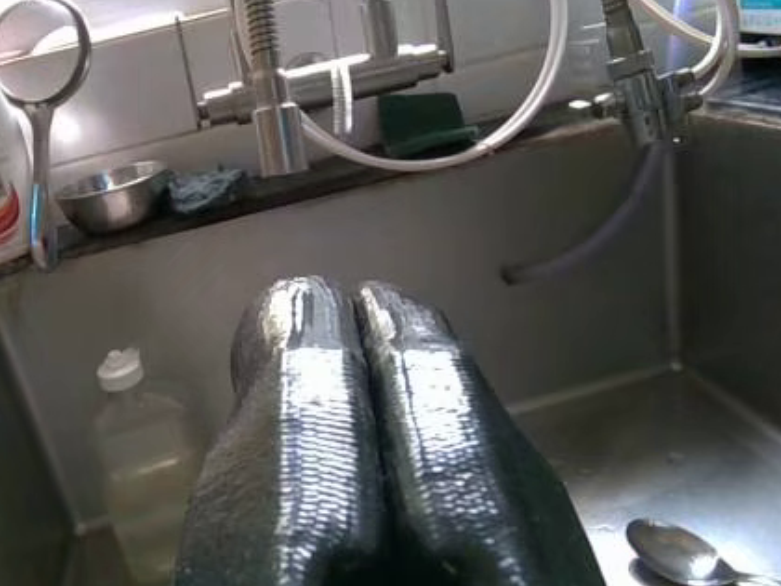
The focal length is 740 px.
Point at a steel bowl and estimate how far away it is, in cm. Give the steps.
Pixel: (110, 199)
Endpoints: (64, 213), (166, 185)
Size in the image = √((166 - 64)² + (213 - 185)²) = 106 px
True size ≈ 7.5 cm
Distance from the camera = focal length · true size / size in the image = 740 · 7.5 / 106 = 52.4 cm
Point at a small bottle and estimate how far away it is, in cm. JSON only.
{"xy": [144, 426], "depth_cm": 49.7}
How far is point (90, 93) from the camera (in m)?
0.548
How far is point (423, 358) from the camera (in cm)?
7.3
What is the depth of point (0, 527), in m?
0.453
